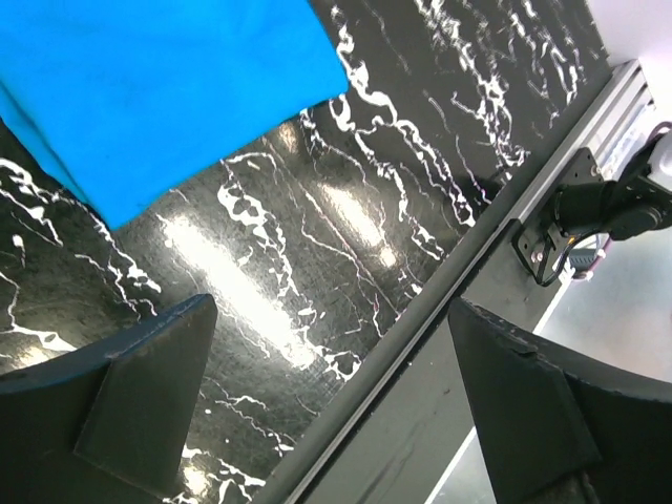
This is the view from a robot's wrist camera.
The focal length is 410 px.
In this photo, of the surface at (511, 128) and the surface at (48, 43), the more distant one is the surface at (511, 128).
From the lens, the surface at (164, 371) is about 10.6 cm away.
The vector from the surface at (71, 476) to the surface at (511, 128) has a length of 52.4 cm.
